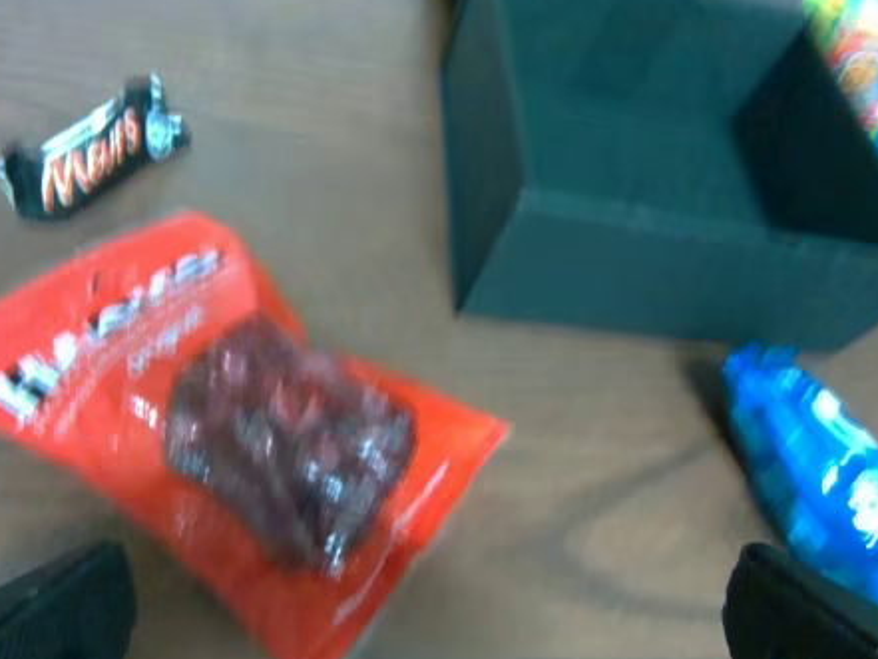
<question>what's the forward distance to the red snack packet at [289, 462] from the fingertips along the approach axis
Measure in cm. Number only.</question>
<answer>9.2</answer>
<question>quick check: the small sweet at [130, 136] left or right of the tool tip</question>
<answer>left</answer>
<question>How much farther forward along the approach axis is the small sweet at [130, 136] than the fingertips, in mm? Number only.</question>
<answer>212</answer>
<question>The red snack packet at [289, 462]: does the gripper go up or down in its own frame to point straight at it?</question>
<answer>down</answer>
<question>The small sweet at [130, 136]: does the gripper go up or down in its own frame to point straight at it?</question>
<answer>up</answer>
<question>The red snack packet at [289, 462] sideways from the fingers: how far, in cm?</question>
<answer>4.1 to the left</answer>
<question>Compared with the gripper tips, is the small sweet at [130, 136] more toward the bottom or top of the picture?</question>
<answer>top</answer>
